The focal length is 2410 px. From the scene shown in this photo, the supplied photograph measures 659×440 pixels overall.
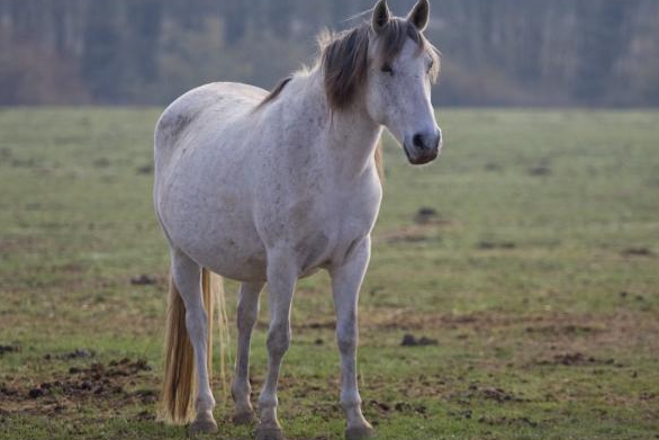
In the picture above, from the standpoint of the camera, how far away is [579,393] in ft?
53.7

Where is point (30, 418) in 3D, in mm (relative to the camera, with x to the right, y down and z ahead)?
(-1745, 1157, 14095)

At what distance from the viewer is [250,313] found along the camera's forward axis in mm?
14755

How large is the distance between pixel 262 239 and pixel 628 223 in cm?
2397

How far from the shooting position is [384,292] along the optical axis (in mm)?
24780

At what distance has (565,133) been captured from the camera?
7746 centimetres

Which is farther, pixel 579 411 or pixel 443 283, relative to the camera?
pixel 443 283

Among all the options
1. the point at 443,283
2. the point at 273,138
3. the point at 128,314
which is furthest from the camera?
the point at 443,283

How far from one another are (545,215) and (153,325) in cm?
1813

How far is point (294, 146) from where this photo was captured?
12845 mm

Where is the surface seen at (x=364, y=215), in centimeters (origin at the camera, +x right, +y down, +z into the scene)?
(19, -2, 1281)

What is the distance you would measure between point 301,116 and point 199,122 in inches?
93.9

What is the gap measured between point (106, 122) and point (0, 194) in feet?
127

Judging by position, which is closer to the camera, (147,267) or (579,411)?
(579,411)

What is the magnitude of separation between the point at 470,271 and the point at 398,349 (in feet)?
27.3

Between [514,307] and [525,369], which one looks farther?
[514,307]

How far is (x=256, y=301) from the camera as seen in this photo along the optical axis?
14.8 metres

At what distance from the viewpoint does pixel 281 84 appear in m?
13.9

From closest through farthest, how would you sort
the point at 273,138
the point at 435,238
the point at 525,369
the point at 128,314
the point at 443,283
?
the point at 273,138 → the point at 525,369 → the point at 128,314 → the point at 443,283 → the point at 435,238

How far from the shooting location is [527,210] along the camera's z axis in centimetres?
3910

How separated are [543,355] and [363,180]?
655cm

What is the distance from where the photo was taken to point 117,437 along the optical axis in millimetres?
13393

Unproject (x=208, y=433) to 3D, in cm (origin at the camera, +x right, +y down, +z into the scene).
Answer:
(-69, 121, 1371)
